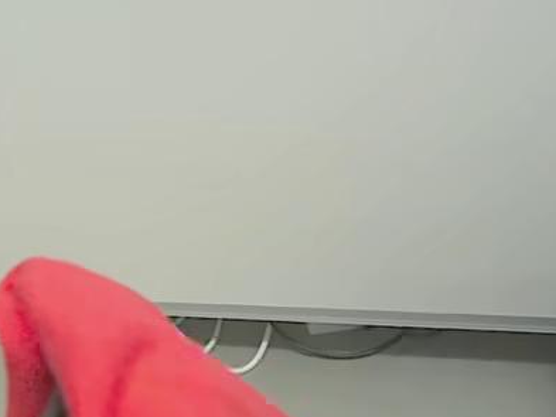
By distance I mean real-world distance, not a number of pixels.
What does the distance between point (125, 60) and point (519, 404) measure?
1.736 ft

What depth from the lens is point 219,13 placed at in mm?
623

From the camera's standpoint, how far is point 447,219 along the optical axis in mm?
709

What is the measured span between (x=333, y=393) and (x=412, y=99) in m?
0.322

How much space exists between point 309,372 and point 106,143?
1.131ft

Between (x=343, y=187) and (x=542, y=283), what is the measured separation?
0.724 ft

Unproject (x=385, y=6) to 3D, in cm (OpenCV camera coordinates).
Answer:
(8.1, -15.9, 61.4)

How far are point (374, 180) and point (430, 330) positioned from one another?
25.6 cm

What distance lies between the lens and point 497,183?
2.249 feet

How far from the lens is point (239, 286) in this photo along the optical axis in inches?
30.31

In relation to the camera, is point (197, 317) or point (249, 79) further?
point (197, 317)

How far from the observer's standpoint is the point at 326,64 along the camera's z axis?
2.104ft

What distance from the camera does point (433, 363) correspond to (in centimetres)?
81.2

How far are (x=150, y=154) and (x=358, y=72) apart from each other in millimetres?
207

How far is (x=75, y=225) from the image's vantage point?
2.448ft

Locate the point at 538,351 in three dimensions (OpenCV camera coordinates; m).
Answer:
(0.285, 0.162, 0.827)

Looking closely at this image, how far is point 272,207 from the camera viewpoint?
2.349 ft

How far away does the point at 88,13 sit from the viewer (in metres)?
0.629

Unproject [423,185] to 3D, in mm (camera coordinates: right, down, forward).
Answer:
(130, -18, 692)
